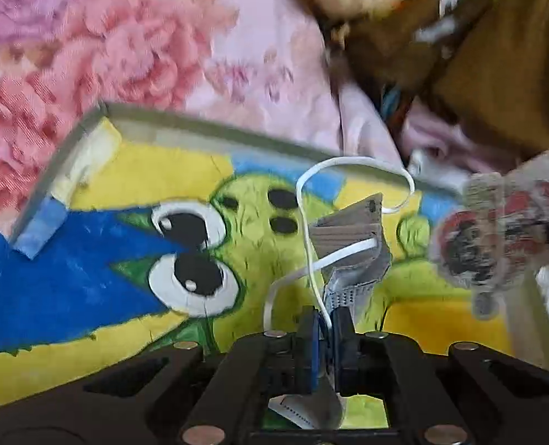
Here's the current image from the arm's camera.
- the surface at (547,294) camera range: 0.28 meters.
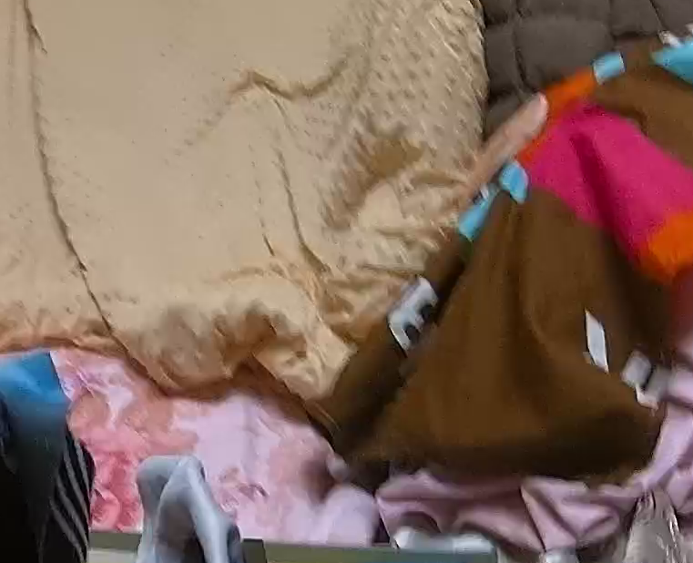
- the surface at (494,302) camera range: 0.44 meters.
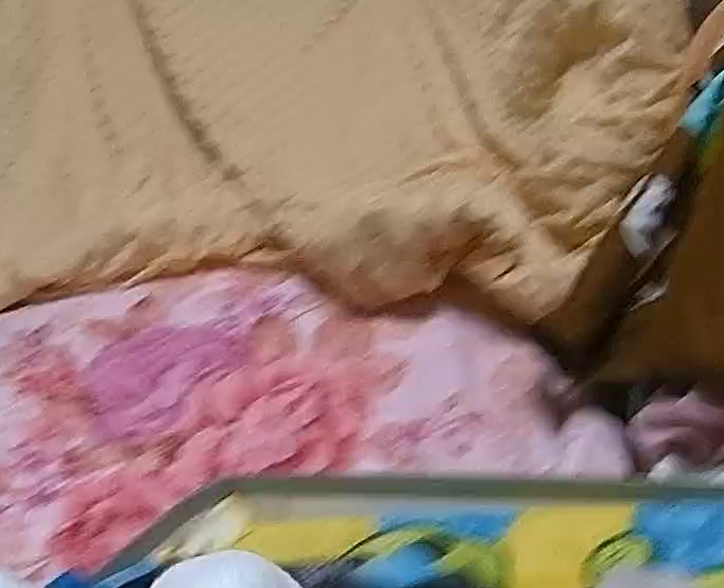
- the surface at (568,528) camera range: 0.40 meters.
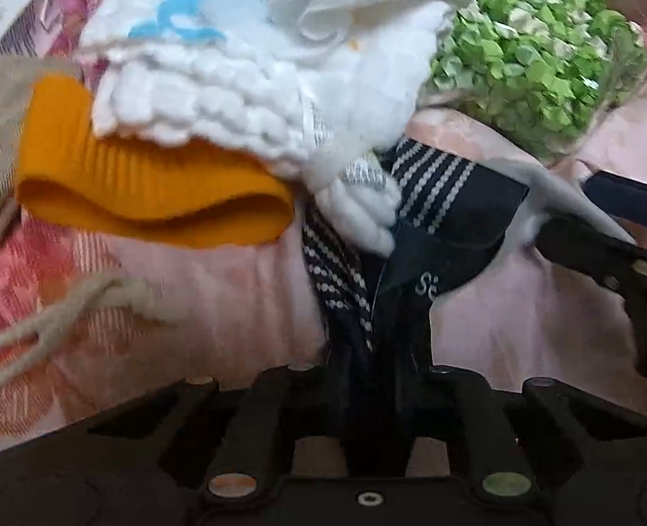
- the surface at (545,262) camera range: 0.18 meters.
